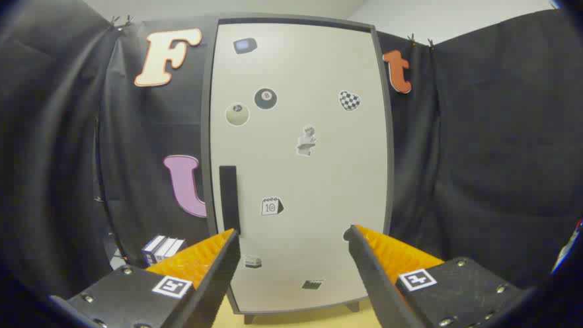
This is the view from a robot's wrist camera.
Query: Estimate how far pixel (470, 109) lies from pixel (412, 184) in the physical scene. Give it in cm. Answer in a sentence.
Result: The 3D distance between pixel (412, 184) and pixel (470, 109) comes to 56.9 cm.
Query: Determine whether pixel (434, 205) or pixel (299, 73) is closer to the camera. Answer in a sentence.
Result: Comparing pixel (434, 205) with pixel (299, 73), the nearer to the camera is pixel (299, 73).
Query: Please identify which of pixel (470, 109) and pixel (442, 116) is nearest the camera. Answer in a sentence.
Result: In the depth comparison of pixel (470, 109) and pixel (442, 116), the closer one is pixel (470, 109).
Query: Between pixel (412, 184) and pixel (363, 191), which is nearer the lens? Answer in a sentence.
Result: For pixel (363, 191) versus pixel (412, 184), closer to the camera is pixel (363, 191).
